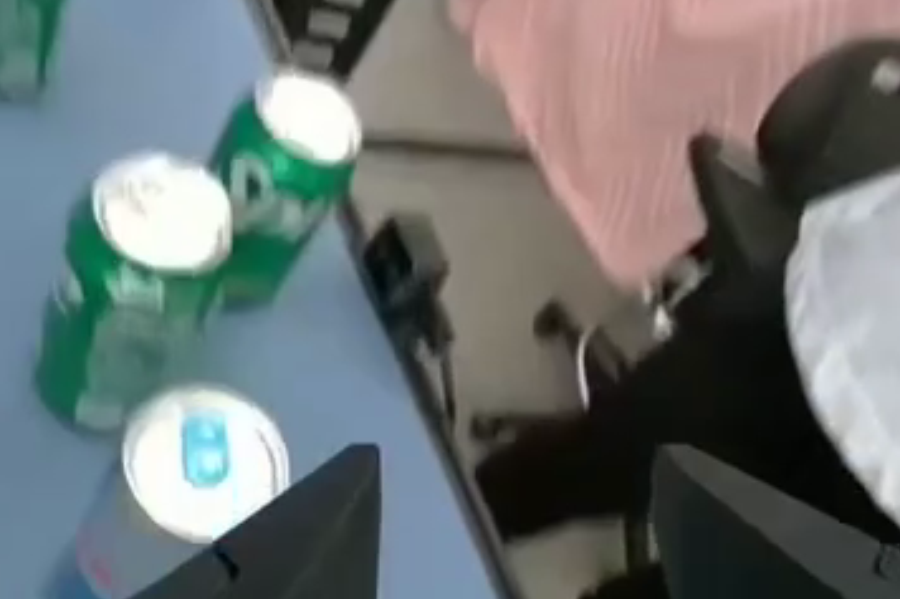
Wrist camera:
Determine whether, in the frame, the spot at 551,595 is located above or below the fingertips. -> below
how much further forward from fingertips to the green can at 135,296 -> 0.201 m
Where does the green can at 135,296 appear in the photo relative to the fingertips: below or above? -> above
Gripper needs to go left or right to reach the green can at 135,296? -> left
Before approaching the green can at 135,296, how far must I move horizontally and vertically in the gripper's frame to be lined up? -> 0.128 m to the left / 0.036 m down
